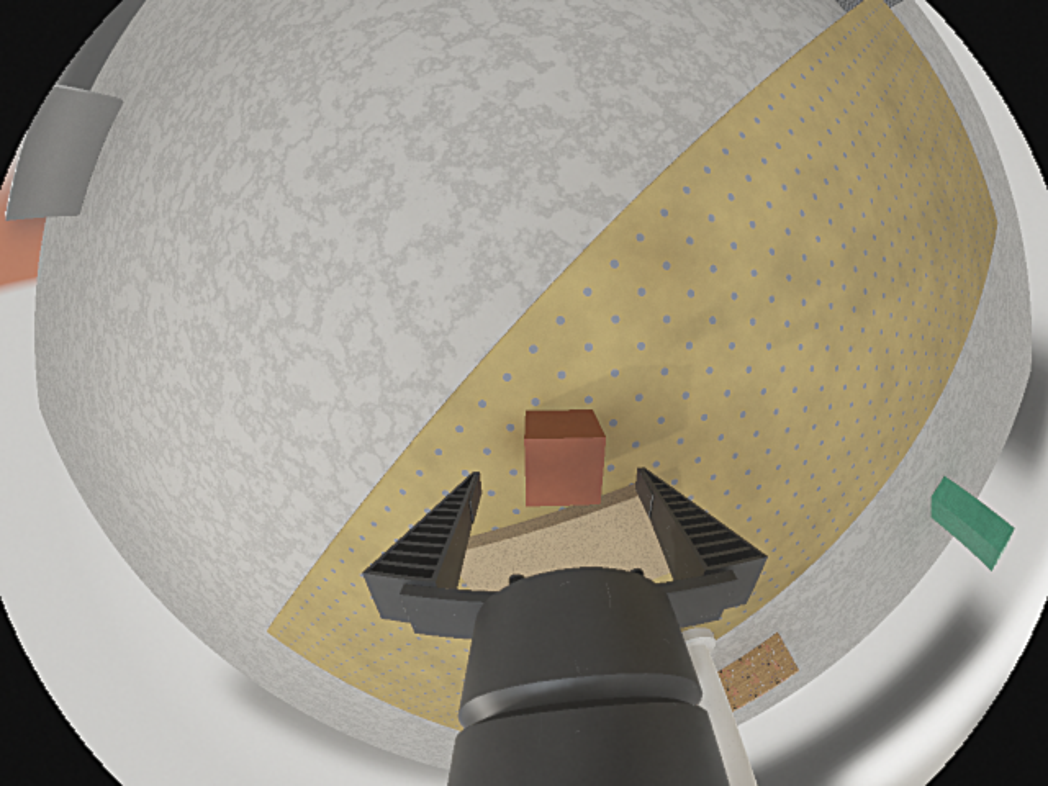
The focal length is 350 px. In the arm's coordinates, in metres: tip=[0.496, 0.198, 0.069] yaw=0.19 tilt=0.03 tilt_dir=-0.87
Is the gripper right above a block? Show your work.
Block: pixel (564, 457)
Where the gripper would land: (554, 448)
Error right in the image ≈ 0.006 m
Error up in the image ≈ -0.006 m
Image right, in the arm's axes = (cos(yaw), sin(yaw)) = (cos(0.19), sin(0.19)) = (0.982, 0.189)
Image up, in the arm's axes = (-sin(yaw), cos(yaw)) = (-0.189, 0.982)
Move = error right * image right + error up * image up = 0.006 * (0.982, 0.189) + (-0.006) * (-0.189, 0.982) = (0.007, -0.005) m
New position = tip + move = (0.496, 0.198) + (0.007, -0.005) = (0.503, 0.193) m
Distance to move = sqrt(0.007^2 + (-0.005)^2) = 0.009 m
Lined up (within 0.02 m)? 0.009 < 0.02, so yes
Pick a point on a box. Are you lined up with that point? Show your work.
Box: pixel (567, 542)
Where the gripper would land: (554, 448)
Error right in the image ≈ 0.015 m
Error up in the image ≈ -0.110 m
Image right, in the arm's axes = (cos(yaw), sin(yaw)) = (cos(0.19), sin(0.19)) = (0.982, 0.189)
Image up, in the arm's axes = (-sin(yaw), cos(yaw)) = (-0.189, 0.982)
Move = error right * image right + error up * image up = 0.015 * (0.982, 0.189) + (-0.110) * (-0.189, 0.982) = (0.036, -0.105) m
New position = tip + move = (0.496, 0.198) + (0.036, -0.105) = (0.532, 0.093) m
Distance to move = sqrt(0.036^2 + (-0.105)^2) = 0.111 m
Lined up (within 0.02 m)? 0.111 >= 0.02, so no
